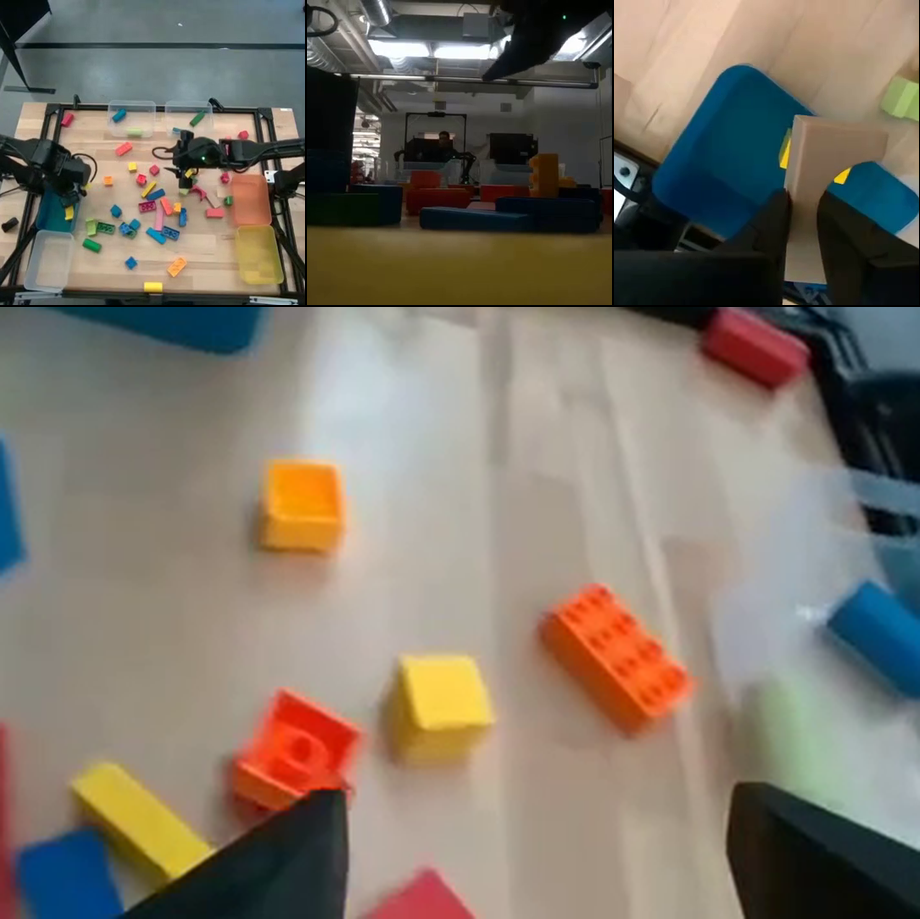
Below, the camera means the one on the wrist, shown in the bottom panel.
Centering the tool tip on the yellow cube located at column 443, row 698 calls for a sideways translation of 17 millimetres left.
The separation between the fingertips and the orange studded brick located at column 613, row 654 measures 263 millimetres.
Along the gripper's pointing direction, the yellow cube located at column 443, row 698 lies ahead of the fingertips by 198 millimetres.
